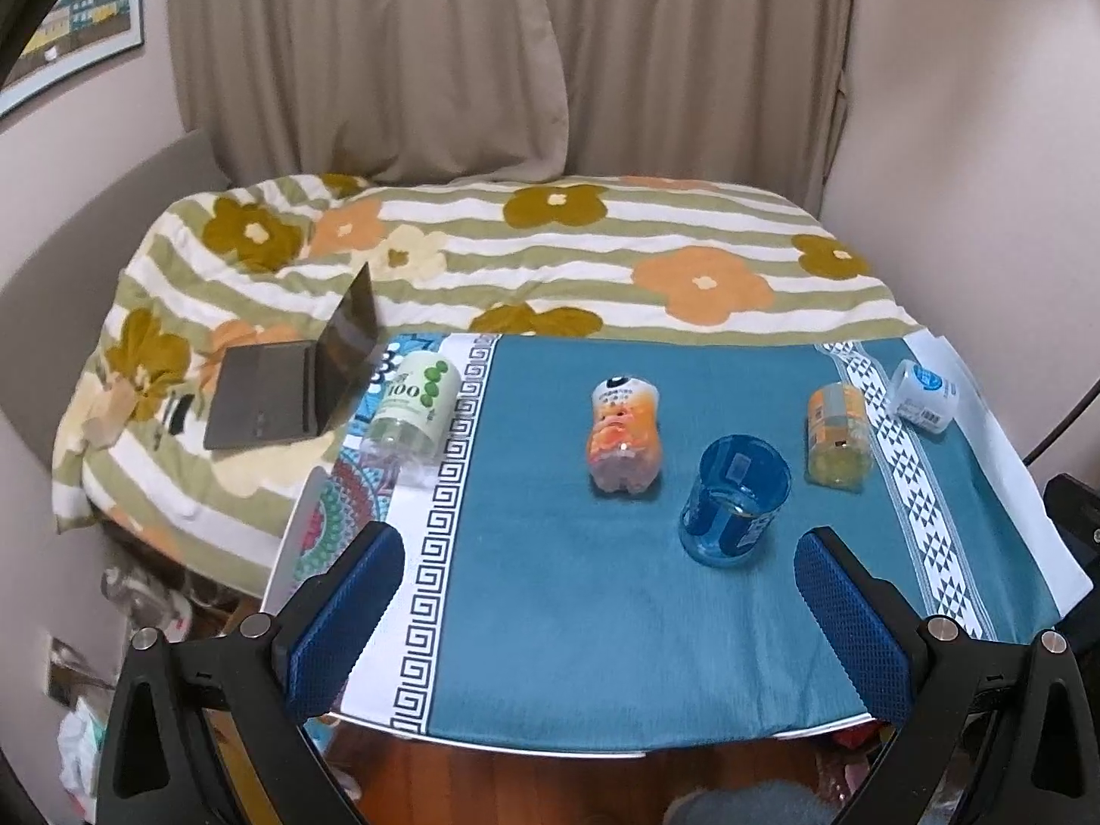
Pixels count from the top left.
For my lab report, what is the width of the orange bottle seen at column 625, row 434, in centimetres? 5.4 centimetres.
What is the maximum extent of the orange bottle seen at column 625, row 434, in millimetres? 95 millimetres.
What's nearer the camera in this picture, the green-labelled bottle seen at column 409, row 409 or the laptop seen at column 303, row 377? The green-labelled bottle.
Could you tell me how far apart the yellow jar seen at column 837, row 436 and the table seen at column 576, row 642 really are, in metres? 0.263 metres.
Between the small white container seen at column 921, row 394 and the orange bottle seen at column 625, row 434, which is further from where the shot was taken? The small white container.
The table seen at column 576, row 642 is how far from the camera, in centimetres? 29.0 centimetres.
